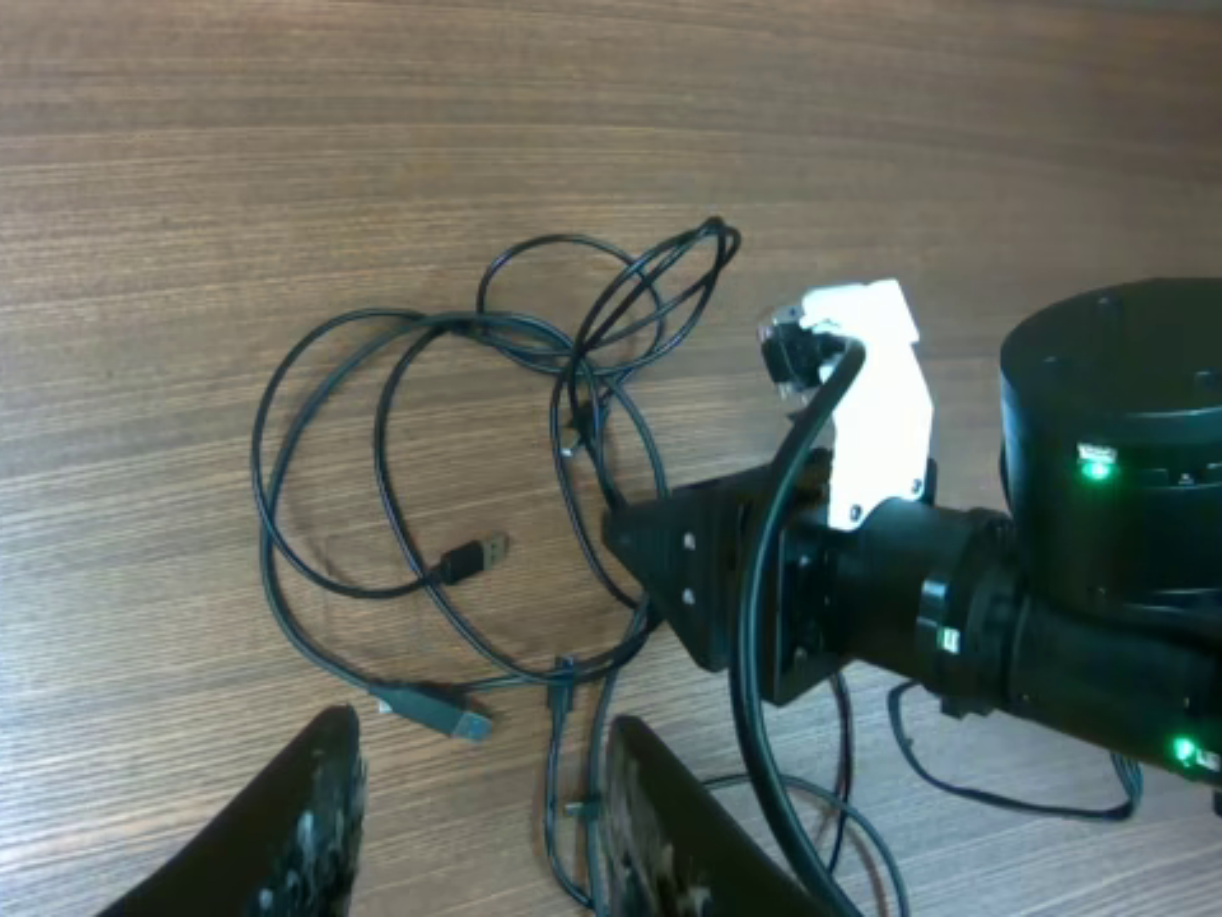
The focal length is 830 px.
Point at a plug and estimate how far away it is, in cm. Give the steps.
Pixel: (436, 709)
Edge pixels: (382, 688), (489, 727)
Size in the image = sqrt((489 - 382)^2 + (727 - 688)^2) = 114 px
True size: about 4.5 cm
Distance from the camera = focal length * true size / size in the image = 830 * 4.5 / 114 = 32.8 cm
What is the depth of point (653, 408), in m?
0.387
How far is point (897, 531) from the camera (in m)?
0.249
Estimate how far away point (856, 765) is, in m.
0.375
